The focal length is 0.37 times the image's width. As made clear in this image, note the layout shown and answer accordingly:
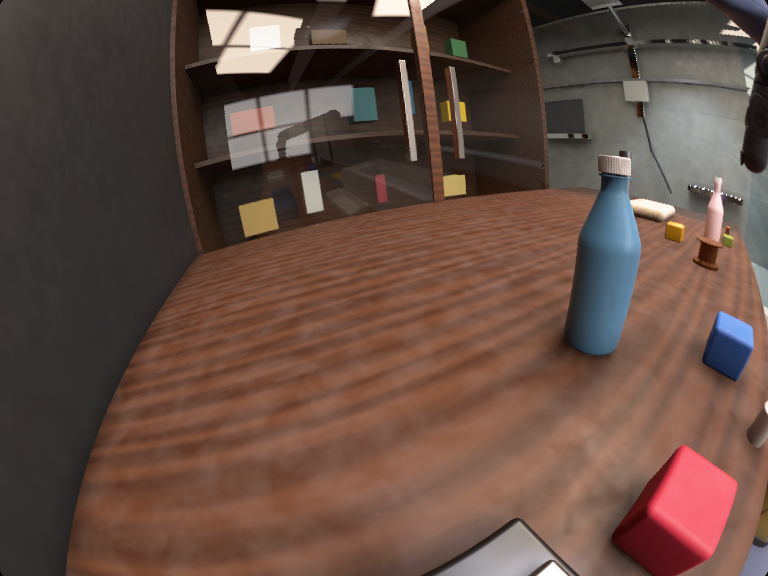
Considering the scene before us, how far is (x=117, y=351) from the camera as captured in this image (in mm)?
290

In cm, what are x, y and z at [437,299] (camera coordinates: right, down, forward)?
(7.7, 1.6, 40.8)

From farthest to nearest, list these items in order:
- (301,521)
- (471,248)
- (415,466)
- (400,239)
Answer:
(400,239) → (471,248) → (415,466) → (301,521)

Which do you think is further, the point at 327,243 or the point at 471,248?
the point at 327,243

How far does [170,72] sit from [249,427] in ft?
4.063

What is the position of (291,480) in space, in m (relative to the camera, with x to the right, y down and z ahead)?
(-0.068, 0.141, 0.171)

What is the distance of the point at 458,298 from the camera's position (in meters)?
0.403

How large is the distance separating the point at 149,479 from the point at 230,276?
54.4cm

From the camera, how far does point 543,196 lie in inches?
51.33

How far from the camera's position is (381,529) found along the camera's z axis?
0.134 m

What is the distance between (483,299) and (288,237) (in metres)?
0.747

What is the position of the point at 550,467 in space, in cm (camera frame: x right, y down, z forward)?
(11.8, 12.7, 15.2)

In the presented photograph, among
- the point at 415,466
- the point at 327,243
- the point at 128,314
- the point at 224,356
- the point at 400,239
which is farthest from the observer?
the point at 327,243

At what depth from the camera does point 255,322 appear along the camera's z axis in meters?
0.404

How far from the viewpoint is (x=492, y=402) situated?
0.222 meters

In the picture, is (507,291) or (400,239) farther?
(400,239)

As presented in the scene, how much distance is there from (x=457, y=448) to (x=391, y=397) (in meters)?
0.079

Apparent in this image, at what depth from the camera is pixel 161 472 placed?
0.161 metres

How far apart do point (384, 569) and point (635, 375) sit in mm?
278

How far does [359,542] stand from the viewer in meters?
0.126

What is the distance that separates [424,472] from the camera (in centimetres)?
17.2

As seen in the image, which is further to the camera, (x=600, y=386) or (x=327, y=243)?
(x=327, y=243)

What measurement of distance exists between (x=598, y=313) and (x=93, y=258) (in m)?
0.641
